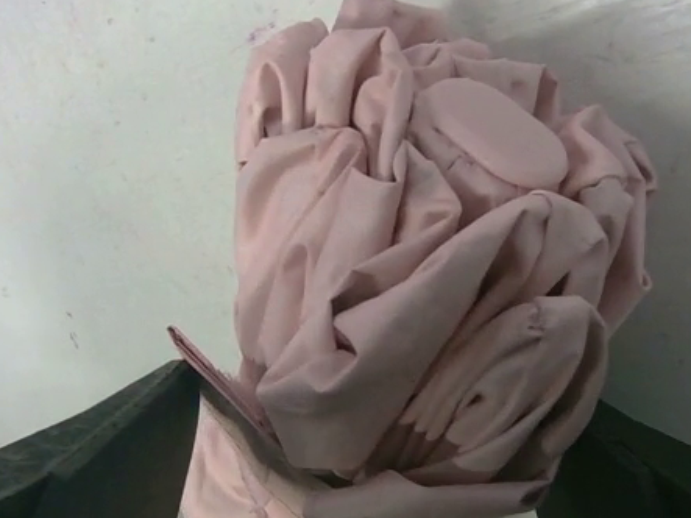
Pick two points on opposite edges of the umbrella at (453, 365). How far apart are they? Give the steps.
Real size ≈ 5.8 cm
Edge pixels: (235, 303), (595, 406)
Size in the image = √((595 - 235)² + (406 - 303)²) = 374 px
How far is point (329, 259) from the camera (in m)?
0.09
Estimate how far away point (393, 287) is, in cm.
8.9
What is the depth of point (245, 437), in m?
0.13
